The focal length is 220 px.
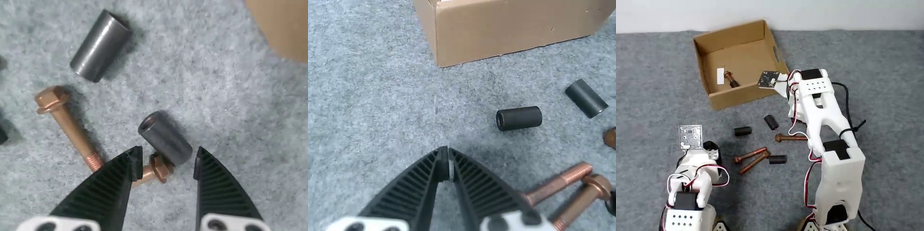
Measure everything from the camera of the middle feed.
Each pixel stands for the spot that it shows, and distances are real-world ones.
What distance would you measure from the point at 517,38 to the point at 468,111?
8.7 centimetres

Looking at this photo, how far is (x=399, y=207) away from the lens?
0.08 metres

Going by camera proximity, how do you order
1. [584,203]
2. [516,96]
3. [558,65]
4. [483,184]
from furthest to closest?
[558,65] > [516,96] > [584,203] > [483,184]

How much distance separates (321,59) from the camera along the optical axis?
20.9cm

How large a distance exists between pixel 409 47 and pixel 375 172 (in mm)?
128

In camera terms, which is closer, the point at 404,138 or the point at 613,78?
the point at 404,138

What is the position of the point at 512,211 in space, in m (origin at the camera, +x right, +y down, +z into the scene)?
(0.018, 0.034, 0.078)

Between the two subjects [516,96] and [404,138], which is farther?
[516,96]

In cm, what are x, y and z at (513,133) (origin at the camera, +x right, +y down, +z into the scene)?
(4.5, 1.5, 18.9)

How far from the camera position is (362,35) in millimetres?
226

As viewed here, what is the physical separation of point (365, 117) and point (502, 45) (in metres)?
0.14

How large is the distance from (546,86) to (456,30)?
0.10 m

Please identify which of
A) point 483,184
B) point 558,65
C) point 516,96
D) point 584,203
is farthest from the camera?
point 558,65

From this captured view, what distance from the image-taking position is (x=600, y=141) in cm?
19.1

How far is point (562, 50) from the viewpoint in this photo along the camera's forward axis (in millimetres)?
237

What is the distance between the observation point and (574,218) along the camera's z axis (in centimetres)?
15.3

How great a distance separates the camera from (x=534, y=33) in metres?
0.21

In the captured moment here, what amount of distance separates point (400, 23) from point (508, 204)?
0.22 m

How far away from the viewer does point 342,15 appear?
0.24 m

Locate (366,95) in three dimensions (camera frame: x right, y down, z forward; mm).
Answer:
(-85, -18, 195)

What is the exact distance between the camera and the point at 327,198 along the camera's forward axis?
0.16 m

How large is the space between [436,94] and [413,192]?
121mm

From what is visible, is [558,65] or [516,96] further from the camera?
[558,65]
